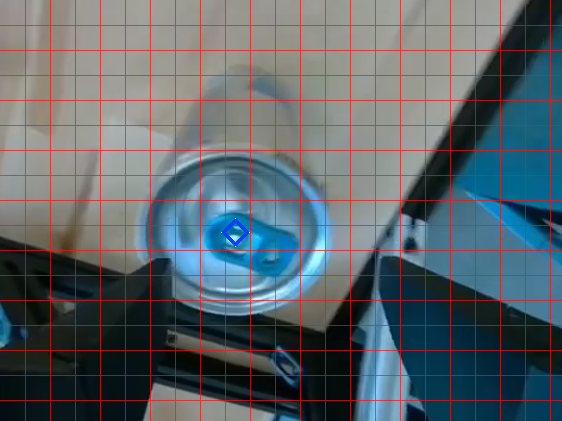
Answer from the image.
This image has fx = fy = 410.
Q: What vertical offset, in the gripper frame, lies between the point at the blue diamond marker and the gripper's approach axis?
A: 1.3cm up.
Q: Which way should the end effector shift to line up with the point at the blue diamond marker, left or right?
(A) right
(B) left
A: (B)
